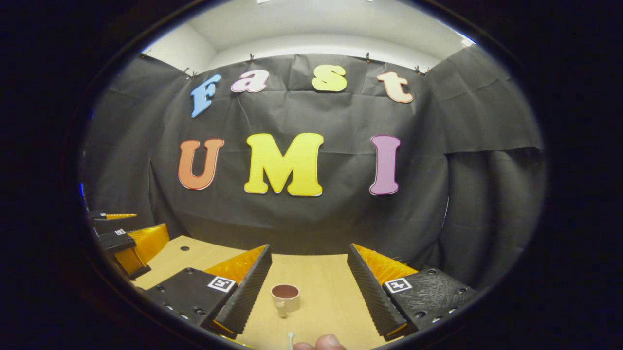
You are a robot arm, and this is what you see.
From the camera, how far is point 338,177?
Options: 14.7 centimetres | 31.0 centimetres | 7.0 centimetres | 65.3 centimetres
65.3 centimetres
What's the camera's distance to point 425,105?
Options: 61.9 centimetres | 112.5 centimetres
61.9 centimetres
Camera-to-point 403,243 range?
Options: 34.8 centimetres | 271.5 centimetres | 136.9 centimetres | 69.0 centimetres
69.0 centimetres
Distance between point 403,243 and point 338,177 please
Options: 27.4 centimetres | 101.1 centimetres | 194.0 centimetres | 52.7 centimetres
52.7 centimetres
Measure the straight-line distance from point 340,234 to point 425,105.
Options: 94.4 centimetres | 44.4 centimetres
94.4 centimetres
